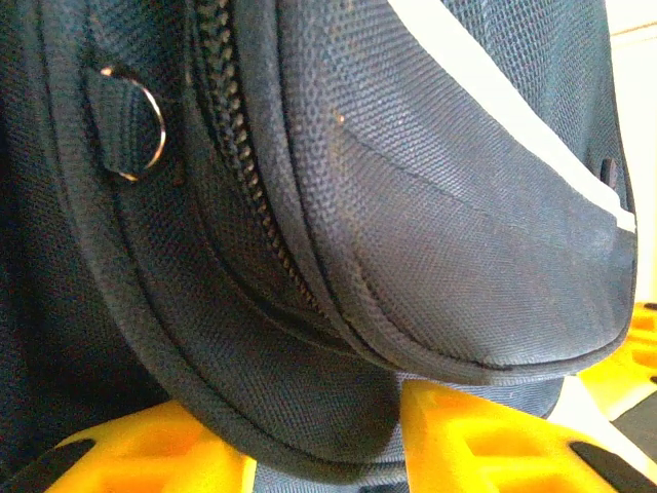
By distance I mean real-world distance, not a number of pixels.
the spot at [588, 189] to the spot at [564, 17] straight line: 5.4 cm
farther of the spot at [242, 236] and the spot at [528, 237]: the spot at [528, 237]
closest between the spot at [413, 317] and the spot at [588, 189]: the spot at [413, 317]
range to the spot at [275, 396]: 7.2 cm
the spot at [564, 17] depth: 10.6 cm
